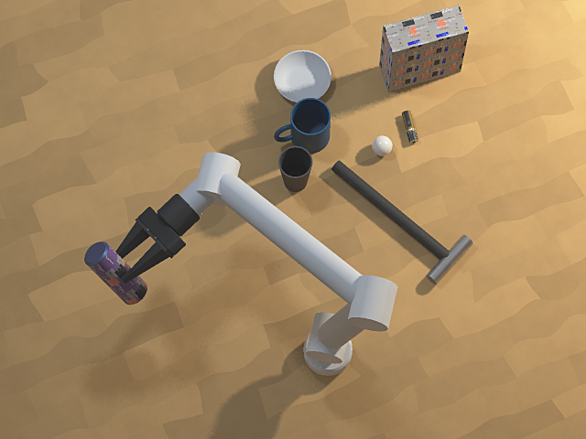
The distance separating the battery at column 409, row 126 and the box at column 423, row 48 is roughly 0.6 ft.
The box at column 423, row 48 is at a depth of 11.6 ft.
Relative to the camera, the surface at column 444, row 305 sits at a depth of 11.6 ft.
